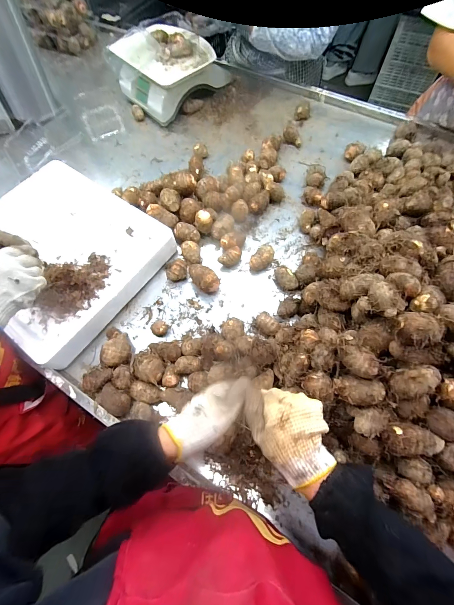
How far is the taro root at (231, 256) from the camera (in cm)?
65.3
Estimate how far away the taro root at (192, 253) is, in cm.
66.4
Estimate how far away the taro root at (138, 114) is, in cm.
88.3
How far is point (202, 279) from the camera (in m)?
0.61
